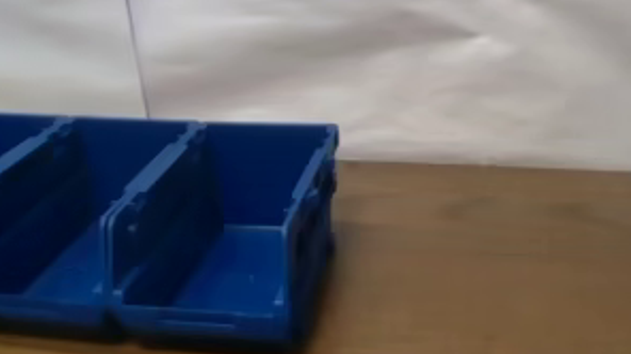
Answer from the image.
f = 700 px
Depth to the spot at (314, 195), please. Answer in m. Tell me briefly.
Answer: The spot at (314, 195) is at a depth of 0.404 m.
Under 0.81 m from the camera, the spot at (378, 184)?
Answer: Yes.
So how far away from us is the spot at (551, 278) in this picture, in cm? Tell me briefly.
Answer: The spot at (551, 278) has a depth from the camera of 44.6 cm.
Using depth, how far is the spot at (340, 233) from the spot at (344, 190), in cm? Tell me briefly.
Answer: The distance from the spot at (340, 233) to the spot at (344, 190) is 7.5 cm.
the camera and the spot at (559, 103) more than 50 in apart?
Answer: No.
